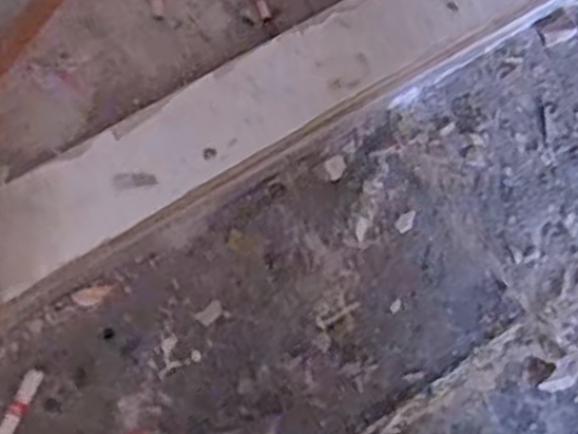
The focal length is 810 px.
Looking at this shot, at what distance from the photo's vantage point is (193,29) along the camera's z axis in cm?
63.0

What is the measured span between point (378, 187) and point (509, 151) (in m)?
0.108

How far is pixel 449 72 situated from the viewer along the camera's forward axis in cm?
62.6

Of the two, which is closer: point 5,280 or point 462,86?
point 5,280

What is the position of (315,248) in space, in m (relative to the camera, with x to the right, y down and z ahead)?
(0.020, 0.023, 0.599)

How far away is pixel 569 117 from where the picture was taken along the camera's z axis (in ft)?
2.049

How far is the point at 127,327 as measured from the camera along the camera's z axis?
0.588 metres

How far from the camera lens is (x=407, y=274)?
23.13 inches

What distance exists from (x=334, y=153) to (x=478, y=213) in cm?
11.8

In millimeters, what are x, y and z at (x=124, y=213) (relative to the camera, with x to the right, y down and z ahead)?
(-109, -3, 564)

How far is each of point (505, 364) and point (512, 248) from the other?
0.278 feet

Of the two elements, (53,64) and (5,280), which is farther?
(53,64)

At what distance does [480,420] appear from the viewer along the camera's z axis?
558mm

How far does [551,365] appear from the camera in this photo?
568 millimetres

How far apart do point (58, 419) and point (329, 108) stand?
279 mm

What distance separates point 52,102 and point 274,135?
0.170m

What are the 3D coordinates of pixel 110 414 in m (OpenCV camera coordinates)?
(-0.118, 0.130, 0.571)

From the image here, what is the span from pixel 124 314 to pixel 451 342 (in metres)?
0.229

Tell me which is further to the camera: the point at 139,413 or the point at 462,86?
the point at 462,86

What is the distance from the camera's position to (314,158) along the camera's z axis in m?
0.621

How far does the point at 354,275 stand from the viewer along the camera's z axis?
0.592m
